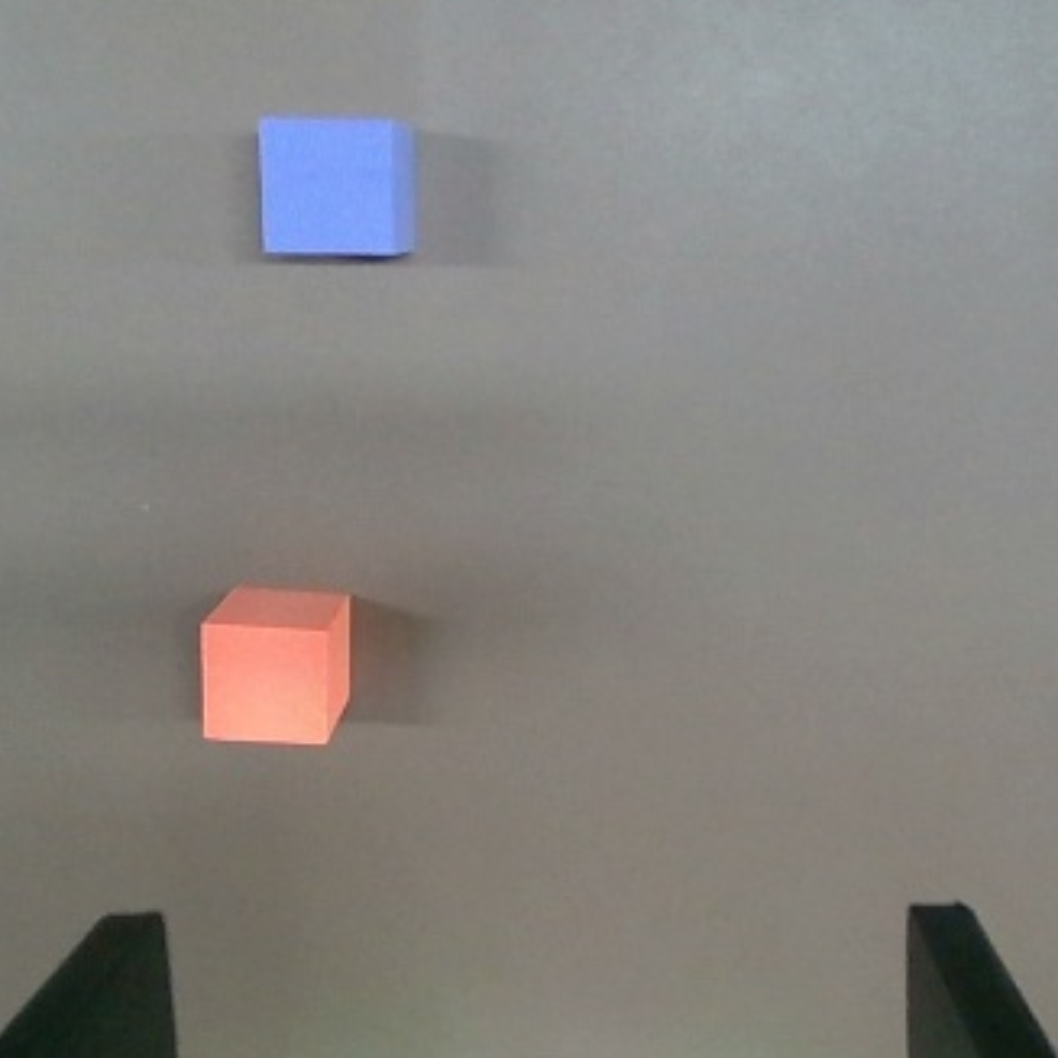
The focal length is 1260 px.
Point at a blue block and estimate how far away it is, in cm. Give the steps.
Pixel: (338, 176)
Endpoints: (263, 187), (412, 187)
Size in pixels = 412 − 263 = 149 px
Actual size ≈ 6.7 cm
Depth = focal length × actual size / size in pixels = 1260 × 6.7 / 149 = 56.7 cm
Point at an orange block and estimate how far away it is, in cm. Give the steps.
Pixel: (273, 645)
Endpoints: (272, 742), (277, 590)
Size in pixels = √((277 − 272)² + (742 − 590)²) = 152 px
Actual size ≈ 7.7 cm
Depth = focal length × actual size / size in pixels = 1260 × 7.7 / 152 = 63.8 cm
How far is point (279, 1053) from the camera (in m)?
0.726
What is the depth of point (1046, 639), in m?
0.670
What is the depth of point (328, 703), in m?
0.625
